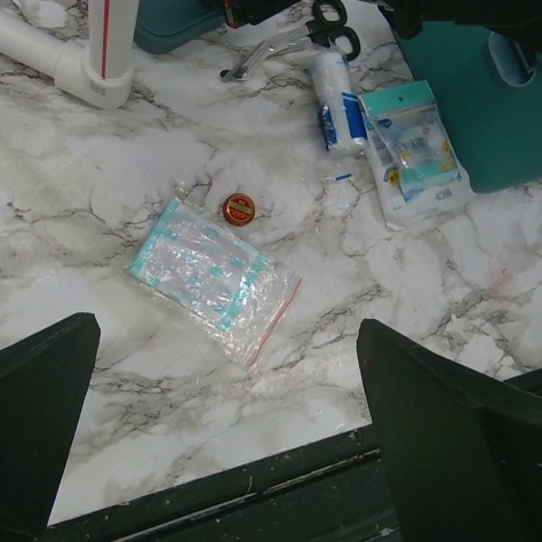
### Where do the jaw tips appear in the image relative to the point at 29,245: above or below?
The jaw tips appear below the point at 29,245 in the image.

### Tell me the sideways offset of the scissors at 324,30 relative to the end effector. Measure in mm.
My estimate is 81 mm to the right.

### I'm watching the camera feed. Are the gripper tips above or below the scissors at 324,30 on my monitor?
In the image, the gripper tips are below the scissors at 324,30.

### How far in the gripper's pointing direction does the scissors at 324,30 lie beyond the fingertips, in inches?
About 13.5 in, forward only.

